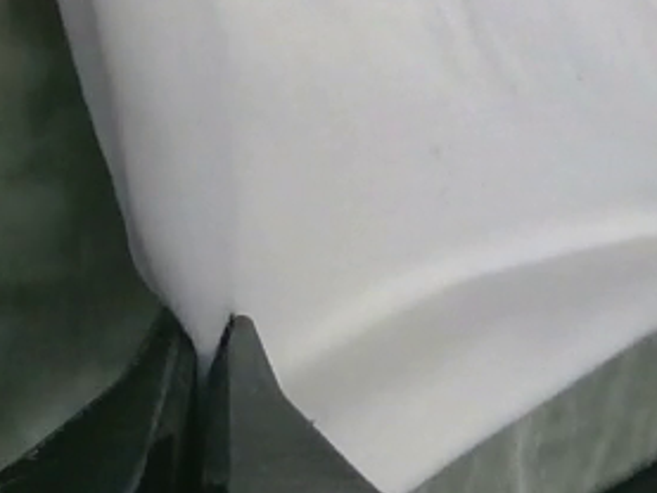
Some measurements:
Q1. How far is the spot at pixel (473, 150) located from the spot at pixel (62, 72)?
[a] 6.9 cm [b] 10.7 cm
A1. b

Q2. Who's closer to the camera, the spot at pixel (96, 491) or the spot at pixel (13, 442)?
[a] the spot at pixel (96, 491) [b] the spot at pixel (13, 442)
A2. a

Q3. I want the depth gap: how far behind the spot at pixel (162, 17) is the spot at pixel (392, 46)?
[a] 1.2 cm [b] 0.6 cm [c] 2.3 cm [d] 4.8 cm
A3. d

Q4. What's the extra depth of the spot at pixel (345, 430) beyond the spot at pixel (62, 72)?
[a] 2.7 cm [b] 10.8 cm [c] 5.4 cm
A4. c

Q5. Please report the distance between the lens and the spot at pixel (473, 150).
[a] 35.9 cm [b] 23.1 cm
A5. b

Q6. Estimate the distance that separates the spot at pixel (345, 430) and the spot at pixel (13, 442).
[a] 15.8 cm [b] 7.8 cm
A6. b

